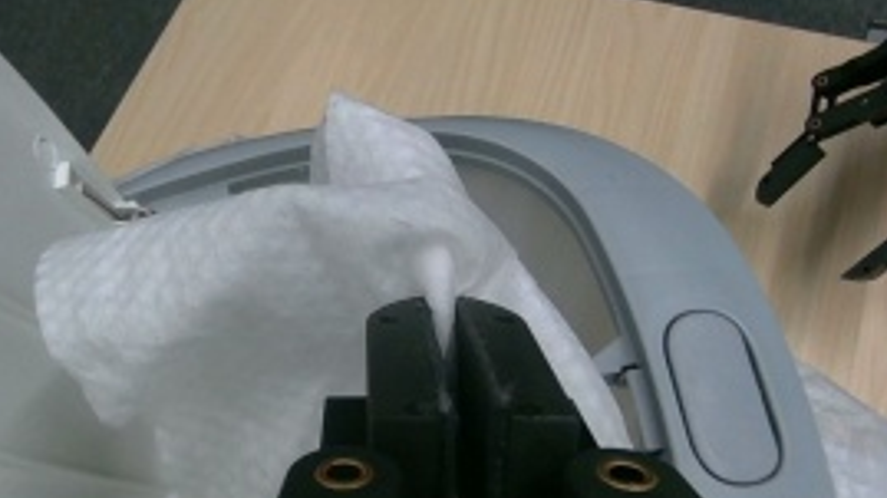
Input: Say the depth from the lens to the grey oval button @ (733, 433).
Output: About 16.3 centimeters
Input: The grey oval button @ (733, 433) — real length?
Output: About 4.2 centimeters
